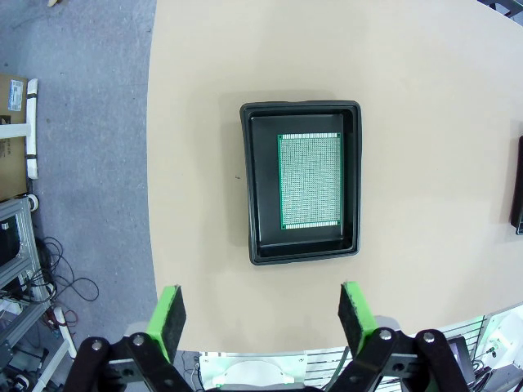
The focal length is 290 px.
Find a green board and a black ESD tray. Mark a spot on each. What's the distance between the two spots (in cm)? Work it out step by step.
Green board: pixel (309, 157), depth ≈ 35.3 cm
Black ESD tray: pixel (273, 245), depth ≈ 37.5 cm
Offset across the image ≈ 11.8 cm
Depth offset = 37.5 - 35.3 = 2.2 cm
Straight-line distance = sqrt(offset across the image^2 + depth offset^2) = sqrt(11.8^2 + 2.2^2) = 12.0 cm
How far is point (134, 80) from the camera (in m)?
1.076
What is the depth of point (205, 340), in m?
0.408
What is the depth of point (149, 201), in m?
0.353
